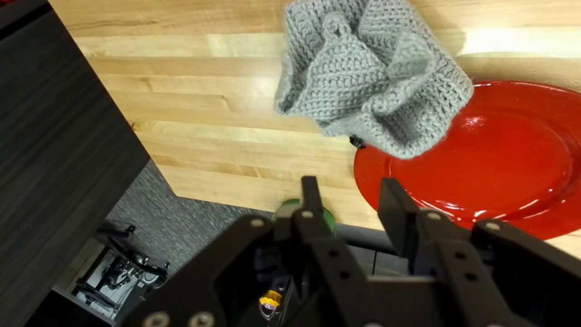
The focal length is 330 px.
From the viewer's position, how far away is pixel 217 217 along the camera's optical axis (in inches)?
115.87

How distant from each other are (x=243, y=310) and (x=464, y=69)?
0.295 meters

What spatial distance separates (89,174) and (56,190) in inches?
3.08

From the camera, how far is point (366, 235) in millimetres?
2282

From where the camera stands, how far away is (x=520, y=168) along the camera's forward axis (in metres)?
0.355

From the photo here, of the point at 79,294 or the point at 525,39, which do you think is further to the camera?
the point at 79,294

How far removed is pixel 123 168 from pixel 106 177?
0.050 m

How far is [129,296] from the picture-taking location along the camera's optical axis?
4.548 metres

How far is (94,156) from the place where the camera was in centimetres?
74.8

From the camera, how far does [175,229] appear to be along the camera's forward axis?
11.283 feet

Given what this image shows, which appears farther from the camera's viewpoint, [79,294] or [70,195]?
[79,294]

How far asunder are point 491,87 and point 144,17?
356 mm

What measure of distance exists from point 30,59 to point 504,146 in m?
0.789

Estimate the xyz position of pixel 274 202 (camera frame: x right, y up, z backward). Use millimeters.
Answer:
(-27, -66, -567)

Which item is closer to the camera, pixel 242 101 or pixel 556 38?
pixel 556 38

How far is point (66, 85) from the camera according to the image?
2.267 ft

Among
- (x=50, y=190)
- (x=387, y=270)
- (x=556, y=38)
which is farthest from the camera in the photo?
(x=387, y=270)

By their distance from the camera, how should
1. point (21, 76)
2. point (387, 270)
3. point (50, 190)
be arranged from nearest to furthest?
point (21, 76), point (50, 190), point (387, 270)

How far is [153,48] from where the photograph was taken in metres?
0.397

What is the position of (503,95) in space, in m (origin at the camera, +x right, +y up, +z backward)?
(0.186, 0.060, -0.291)

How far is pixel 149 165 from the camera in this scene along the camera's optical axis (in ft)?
8.640

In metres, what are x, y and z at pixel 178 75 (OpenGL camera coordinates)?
(-0.141, 0.111, -0.417)

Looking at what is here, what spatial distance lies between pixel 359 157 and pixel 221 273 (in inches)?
12.56
